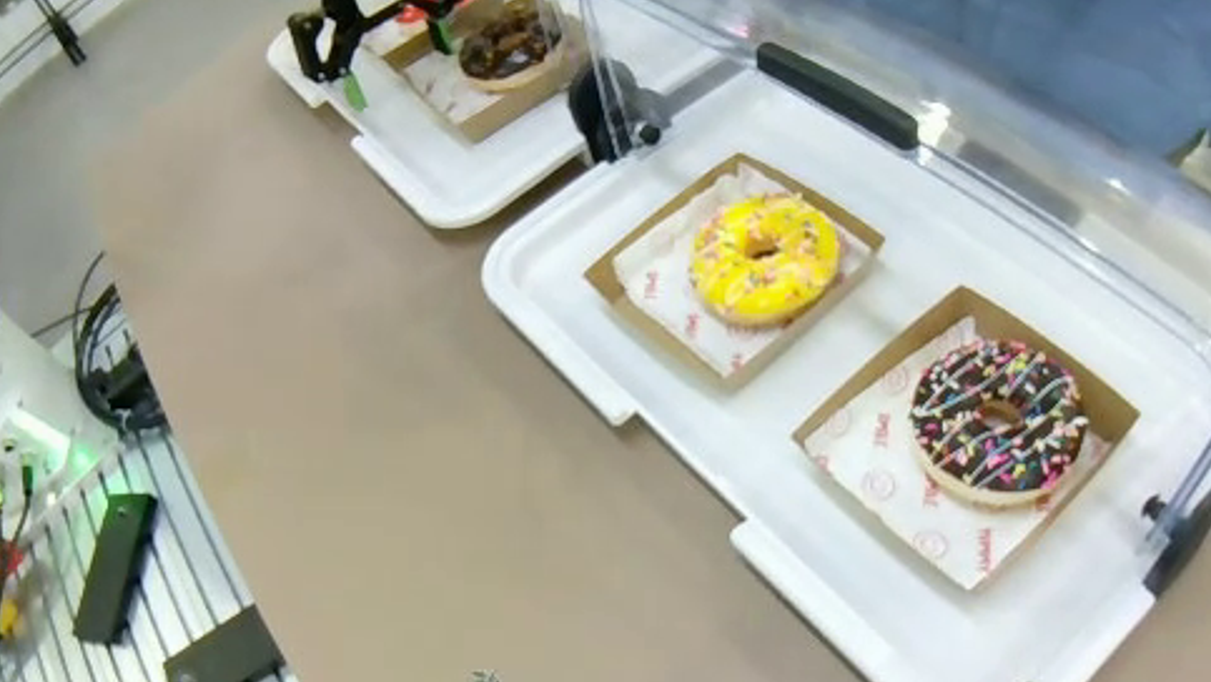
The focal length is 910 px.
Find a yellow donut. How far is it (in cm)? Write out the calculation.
Location: (768, 251)
Edge pixels: (693, 260), (838, 260)
Size in pixels = 838 − 693 = 145 px
True size ≈ 9.0 cm
Depth = focal length × true size / size in pixels = 910 × 9.0 / 145 = 56.5 cm
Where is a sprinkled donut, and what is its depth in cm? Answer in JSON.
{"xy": [996, 409], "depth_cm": 45.9}
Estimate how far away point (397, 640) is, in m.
0.498
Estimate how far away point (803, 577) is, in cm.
44.7
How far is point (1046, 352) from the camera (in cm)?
47.5
